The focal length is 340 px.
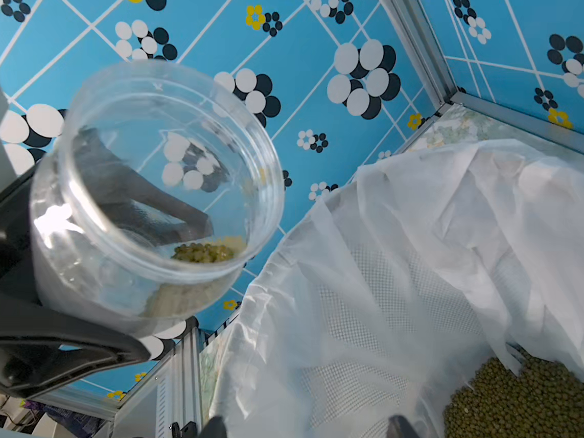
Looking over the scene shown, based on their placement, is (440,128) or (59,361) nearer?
(59,361)

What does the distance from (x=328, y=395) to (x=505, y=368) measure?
7.83 inches

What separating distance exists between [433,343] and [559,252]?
0.569 feet

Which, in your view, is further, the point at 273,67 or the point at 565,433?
the point at 273,67

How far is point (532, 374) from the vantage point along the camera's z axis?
31.7 centimetres

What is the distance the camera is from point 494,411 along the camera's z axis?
324mm

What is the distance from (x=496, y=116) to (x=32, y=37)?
2.221 ft

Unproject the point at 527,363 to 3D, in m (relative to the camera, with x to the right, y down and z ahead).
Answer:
(0.231, 0.133, 0.323)

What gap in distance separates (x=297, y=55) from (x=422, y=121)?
0.283 m

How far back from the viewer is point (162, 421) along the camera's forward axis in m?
0.669

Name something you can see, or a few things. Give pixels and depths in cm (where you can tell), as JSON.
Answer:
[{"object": "white bag", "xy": [477, 259], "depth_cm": 23.9}, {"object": "clear lidless jar", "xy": [155, 188]}]

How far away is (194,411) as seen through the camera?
2.042 feet

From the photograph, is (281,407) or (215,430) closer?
(215,430)

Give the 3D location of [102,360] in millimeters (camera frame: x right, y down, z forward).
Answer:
(-86, 61, 155)

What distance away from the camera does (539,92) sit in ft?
1.539

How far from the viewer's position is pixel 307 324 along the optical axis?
10.03 inches

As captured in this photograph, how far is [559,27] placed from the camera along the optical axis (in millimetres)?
382

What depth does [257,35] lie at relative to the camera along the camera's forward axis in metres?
0.540
